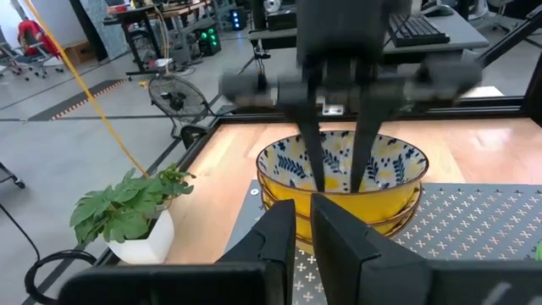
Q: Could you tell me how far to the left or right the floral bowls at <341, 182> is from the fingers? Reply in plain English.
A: Lining my fingers up with the floral bowls at <341, 182> takes a sideways move of 51 mm right.
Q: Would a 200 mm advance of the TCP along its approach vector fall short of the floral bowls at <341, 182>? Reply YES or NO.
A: NO.
